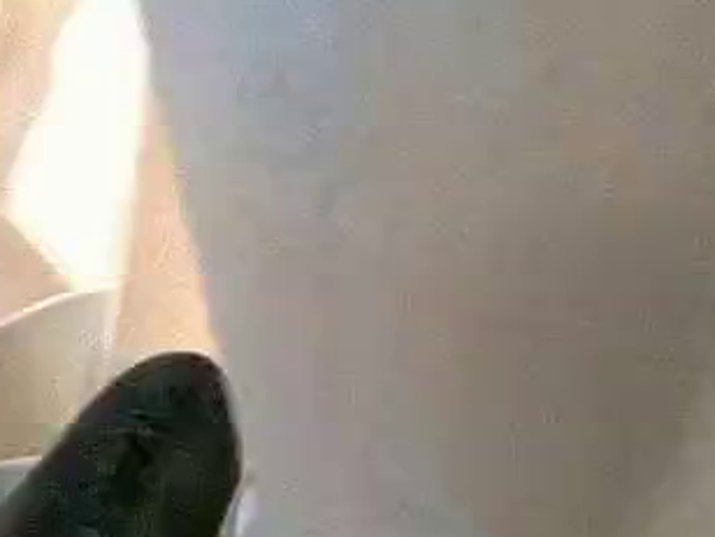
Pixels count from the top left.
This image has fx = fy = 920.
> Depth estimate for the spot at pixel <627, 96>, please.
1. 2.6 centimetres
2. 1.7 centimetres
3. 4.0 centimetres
3
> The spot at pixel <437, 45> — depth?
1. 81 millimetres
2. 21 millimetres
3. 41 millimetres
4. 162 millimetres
3
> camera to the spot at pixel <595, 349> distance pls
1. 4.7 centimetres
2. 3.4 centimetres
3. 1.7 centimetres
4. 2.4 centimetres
1
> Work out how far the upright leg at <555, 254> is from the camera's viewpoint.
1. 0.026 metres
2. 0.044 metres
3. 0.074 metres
2
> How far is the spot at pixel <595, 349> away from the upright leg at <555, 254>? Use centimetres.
0.6 centimetres
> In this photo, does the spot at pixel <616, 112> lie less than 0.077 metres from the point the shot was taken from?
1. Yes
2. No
1
